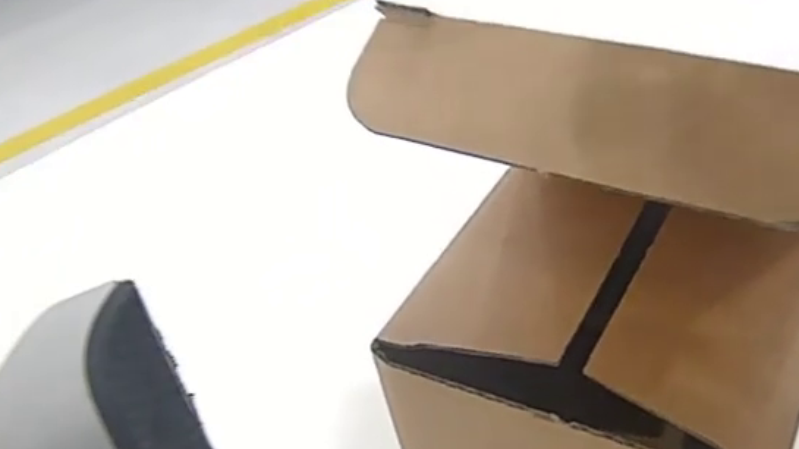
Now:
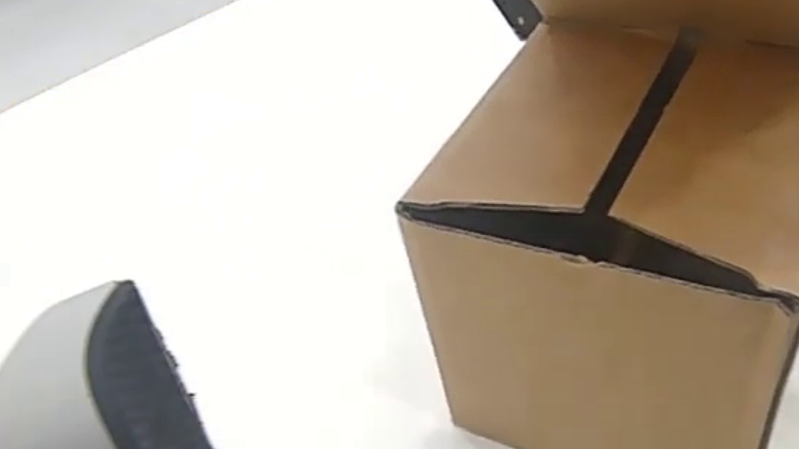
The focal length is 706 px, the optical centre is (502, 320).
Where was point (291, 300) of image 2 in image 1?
[265, 404]
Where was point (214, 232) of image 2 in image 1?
[186, 329]
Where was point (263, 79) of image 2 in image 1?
[233, 160]
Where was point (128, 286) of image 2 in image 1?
on the gripper
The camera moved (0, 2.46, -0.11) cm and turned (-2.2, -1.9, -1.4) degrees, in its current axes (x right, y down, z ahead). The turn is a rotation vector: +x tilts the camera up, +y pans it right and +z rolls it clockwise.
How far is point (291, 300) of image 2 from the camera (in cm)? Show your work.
In image 1: (265, 404)
Lens distortion: small
With the camera's turn undone = (265, 404) rotated by (2.2, 1.9, 1.4) degrees = (290, 370)
Parallax in y = 370 - 300 = 70 px
Pixels from centre = 370 - 320 = 50 px
Depth = (focal length * move down - pixels from centre * move ahead) / parallax = (706 * 2.46 - 50 * (-0.11)) / 70 = (1736.76 - (-5.5)) / 70 = 1742.26 / 70 = 24.9 cm
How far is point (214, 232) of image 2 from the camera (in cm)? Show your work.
In image 1: (186, 329)
Lens distortion: small
With the camera's turn undone = (186, 329) rotated by (2.2, 1.9, 1.4) degrees = (214, 295)
Parallax in y = 295 - 232 = 63 px
Pixels from centre = 295 - 320 = -25 px
Depth = (focal length * move down - pixels from centre * move ahead) / parallax = (706 * 2.46 - (-25) * (-0.11)) / 63 = (1736.76 - 2.75) / 63 = 1734.01 / 63 = 27.5 cm
